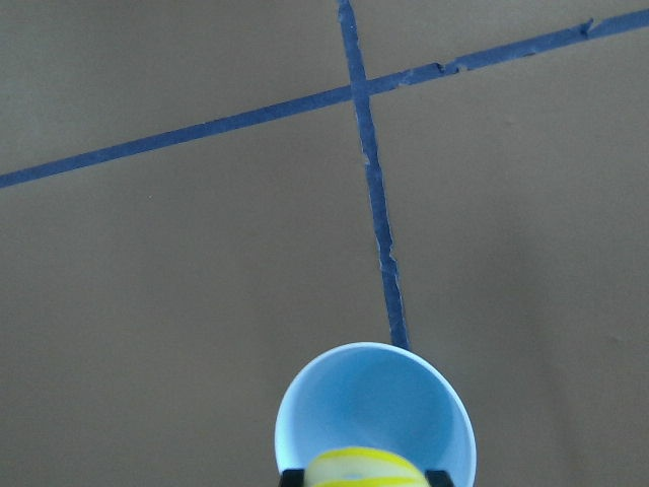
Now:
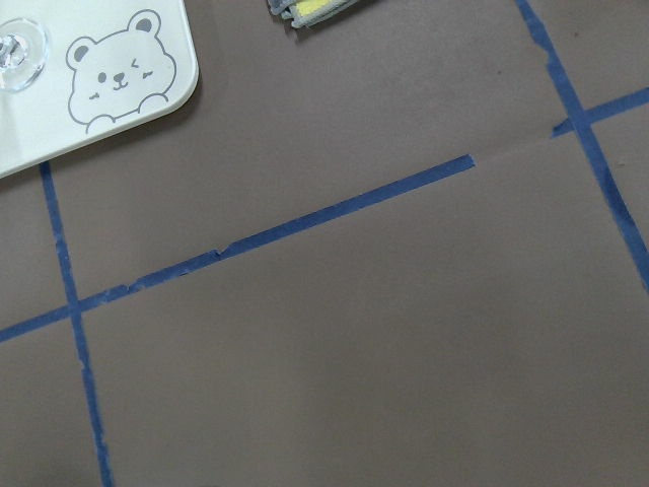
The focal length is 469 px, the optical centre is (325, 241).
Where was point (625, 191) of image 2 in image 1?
out of view
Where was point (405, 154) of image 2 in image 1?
out of view
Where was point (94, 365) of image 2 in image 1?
[385, 161]
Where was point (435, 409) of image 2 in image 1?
out of view
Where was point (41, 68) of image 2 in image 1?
out of view
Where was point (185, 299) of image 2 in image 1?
[529, 86]
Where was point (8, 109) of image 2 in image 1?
out of view
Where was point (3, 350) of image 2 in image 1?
[254, 135]
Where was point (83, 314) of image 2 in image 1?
[372, 97]
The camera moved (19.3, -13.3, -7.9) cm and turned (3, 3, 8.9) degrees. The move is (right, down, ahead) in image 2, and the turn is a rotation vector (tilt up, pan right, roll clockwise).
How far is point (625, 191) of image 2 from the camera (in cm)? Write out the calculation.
Same point in image 1: out of view, so can't triangulate
Estimated depth ≈ 29.7 cm
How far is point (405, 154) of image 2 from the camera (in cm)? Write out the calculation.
Same point in image 1: out of view, so can't triangulate
Estimated depth ≈ 33.2 cm
